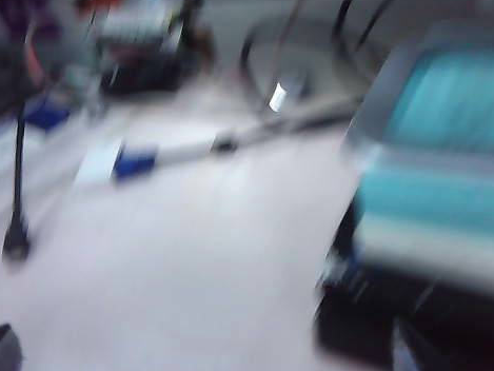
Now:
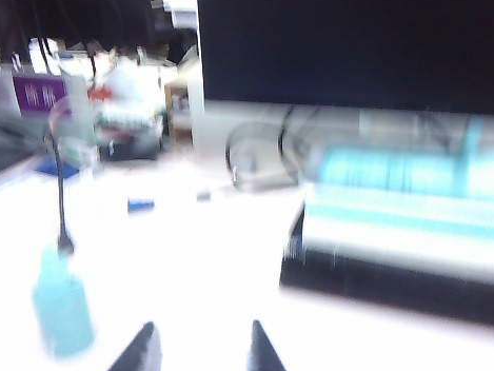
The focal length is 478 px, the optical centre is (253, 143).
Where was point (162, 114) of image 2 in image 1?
[181, 17]
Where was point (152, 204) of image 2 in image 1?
[151, 165]
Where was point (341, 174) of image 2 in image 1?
[442, 114]
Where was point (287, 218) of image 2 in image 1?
[350, 183]
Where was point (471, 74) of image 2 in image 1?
out of view
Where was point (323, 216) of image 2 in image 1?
[401, 217]
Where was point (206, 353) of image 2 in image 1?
out of view
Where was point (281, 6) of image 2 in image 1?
out of view
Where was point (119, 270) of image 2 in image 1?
[72, 288]
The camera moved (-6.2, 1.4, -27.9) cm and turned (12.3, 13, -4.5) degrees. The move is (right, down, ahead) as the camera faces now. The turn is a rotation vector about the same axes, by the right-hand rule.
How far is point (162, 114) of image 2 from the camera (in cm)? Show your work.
Match in image 1: (181, 17)
Lens distortion: small
Without the rotation = (181, 17) rotated by (-12.3, -13, 4.5) degrees = (75, 109)
Parallax in x = 75 - 162 = -87 px
Pixels from centre = 75 - 253 = -178 px
Depth = (focal length * move right - pixels from centre * move ahead) / parallax = (478 * (-6.2) - (-178) * (-27.9)) / (-87) = (-2963.6 - 4966.2) / (-87) = -7929.8 / (-87) = 91.1 cm
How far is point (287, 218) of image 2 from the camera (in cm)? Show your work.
Match in image 1: (350, 183)
Lens distortion: small
Without the rotation = (350, 183) rotated by (-12.3, -13, 4.5) degrees = (234, 292)
Parallax in y = 292 - 218 = 74 px
Pixels from centre = 292 - 143 = 149 px
Depth = (focal length * move down - pixels from centre * move ahead) / parallax = (478 * 1.4 - 149 * (-27.9)) / 74 = (669.2 - (-4157.1)) / 74 = 4826.3 / 74 = 65.2 cm
